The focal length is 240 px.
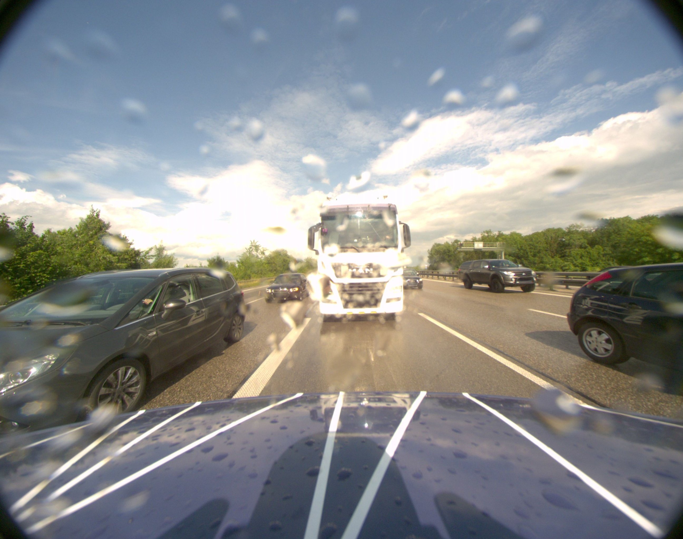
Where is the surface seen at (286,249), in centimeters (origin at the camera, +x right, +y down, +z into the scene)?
(-1591, -622, 6711)

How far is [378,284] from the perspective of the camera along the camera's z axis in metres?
6.66

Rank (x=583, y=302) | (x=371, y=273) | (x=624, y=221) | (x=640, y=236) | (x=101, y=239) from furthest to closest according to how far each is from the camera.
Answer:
(x=624, y=221) → (x=640, y=236) → (x=101, y=239) → (x=371, y=273) → (x=583, y=302)

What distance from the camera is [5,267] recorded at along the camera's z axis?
9841 mm

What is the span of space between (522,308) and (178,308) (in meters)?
10.4

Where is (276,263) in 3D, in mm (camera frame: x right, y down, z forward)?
(-14487, -1843, 52609)

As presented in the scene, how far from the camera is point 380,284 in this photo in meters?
6.65

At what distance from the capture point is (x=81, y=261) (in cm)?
1321

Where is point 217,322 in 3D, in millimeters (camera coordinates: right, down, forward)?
(-2346, 942, 4482)

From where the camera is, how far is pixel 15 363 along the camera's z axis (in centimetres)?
203

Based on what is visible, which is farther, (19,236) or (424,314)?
(19,236)

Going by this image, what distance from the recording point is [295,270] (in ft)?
230

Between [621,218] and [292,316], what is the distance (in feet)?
390

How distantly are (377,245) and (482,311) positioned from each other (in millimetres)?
4595

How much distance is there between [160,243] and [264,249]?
105ft

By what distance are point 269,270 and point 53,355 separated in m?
51.8

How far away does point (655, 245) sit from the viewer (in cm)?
3287

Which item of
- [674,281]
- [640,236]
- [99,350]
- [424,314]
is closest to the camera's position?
[99,350]

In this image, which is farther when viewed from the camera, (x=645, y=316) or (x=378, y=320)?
(x=378, y=320)

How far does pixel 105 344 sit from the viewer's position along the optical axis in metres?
2.51

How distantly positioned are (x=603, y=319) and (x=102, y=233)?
78.9ft

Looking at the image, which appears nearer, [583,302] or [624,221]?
[583,302]

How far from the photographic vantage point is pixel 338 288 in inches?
258
